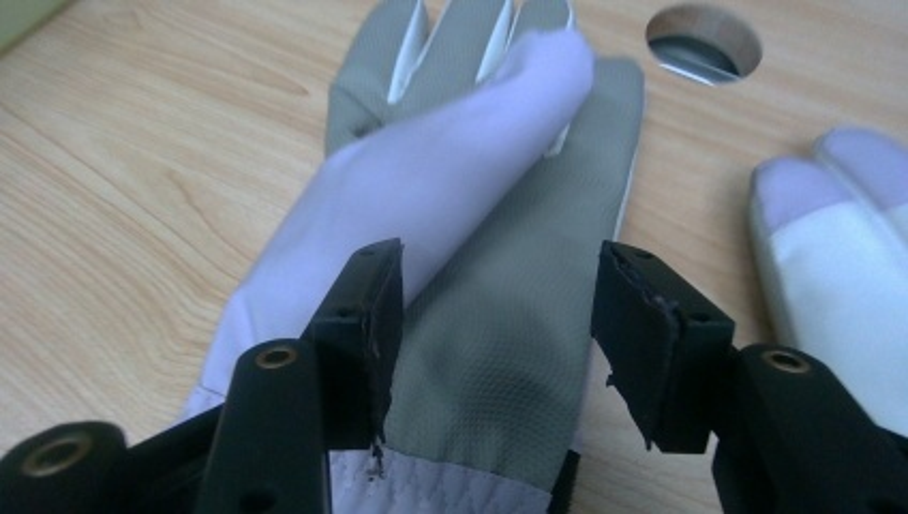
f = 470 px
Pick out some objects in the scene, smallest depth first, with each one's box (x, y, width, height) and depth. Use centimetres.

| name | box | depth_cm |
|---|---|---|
| white and lavender glove | [186, 0, 456, 512] | 12.7 |
| white and lavender glove | [752, 128, 156, 309] | 13.2 |

